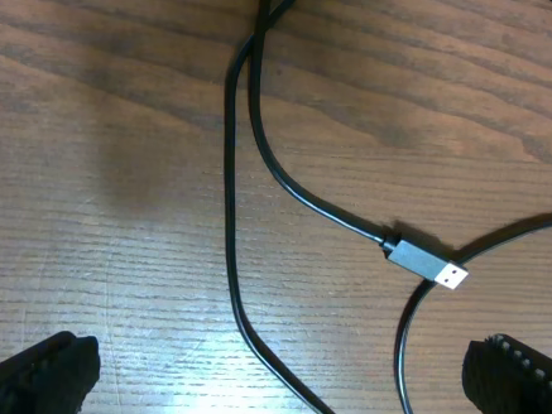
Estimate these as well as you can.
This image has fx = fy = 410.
Q1. Depth to the spot at pixel x=108, y=299, please.
A) 90 mm B) 180 mm
A1. B)

Q2. What is the depth value of the spot at pixel x=133, y=280?
A) 181 mm B) 92 mm
A2. A)

Q3. how far away is the spot at pixel x=133, y=280 from the spot at pixel x=144, y=218
A) 28 mm B) 45 mm C) 71 mm D) 18 mm
A3. A)

Q4. The spot at pixel x=13, y=138 or the spot at pixel x=186, y=389, which one's closer?
A) the spot at pixel x=186, y=389 B) the spot at pixel x=13, y=138
A4. B)

Q5. In three-dimensional space, how far apart are the spot at pixel x=186, y=389 and the spot at pixel x=108, y=299?
A) 283 mm B) 96 mm C) 56 mm D) 165 mm
A5. C)

Q6. The spot at pixel x=144, y=218 is how far from the camera?
A) 104 mm B) 304 mm C) 178 mm D) 520 mm
A6. C)

